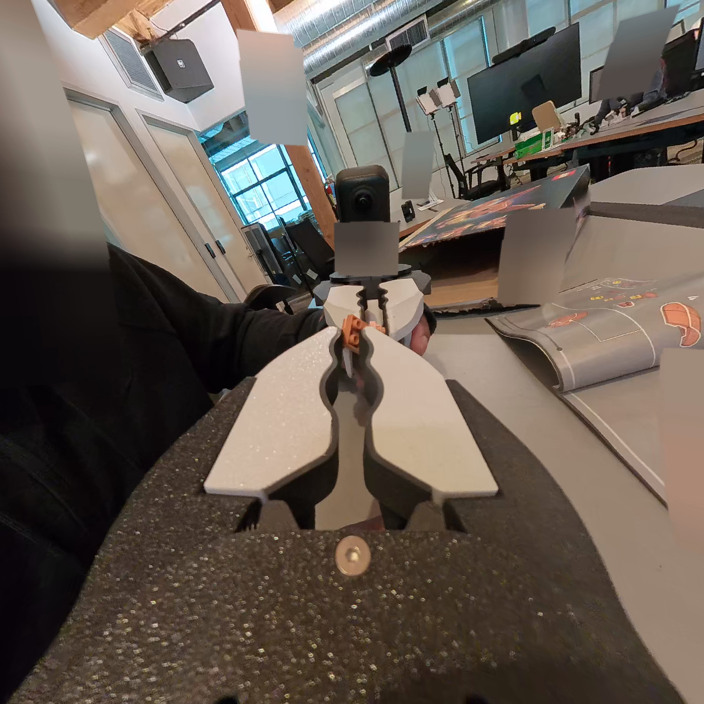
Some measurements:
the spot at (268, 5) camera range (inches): 129.9
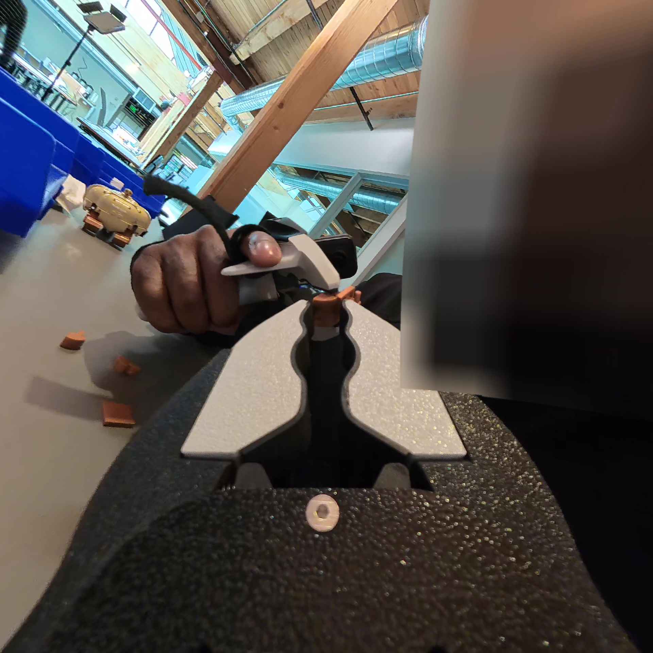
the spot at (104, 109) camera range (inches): 179.9
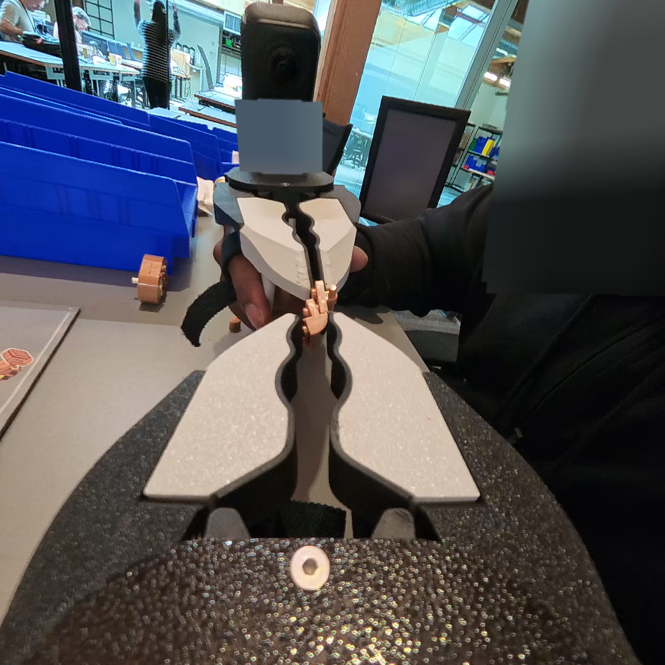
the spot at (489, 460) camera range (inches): 2.8
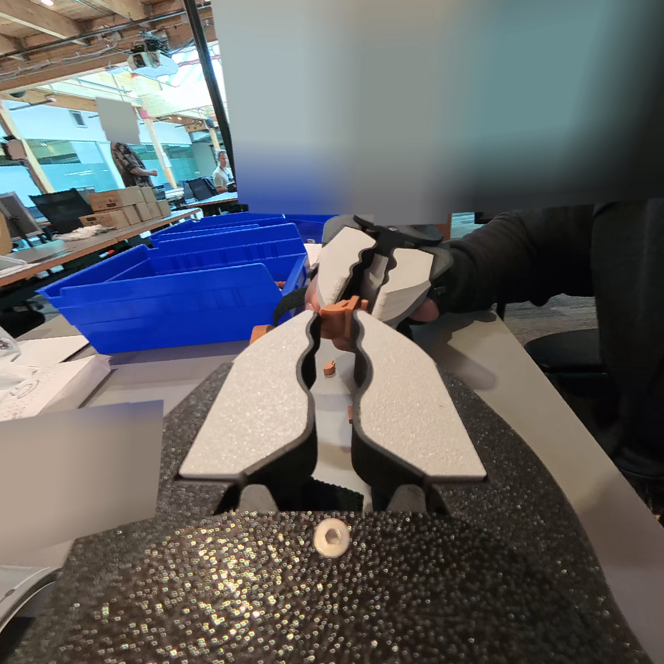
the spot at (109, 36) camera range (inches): 181.1
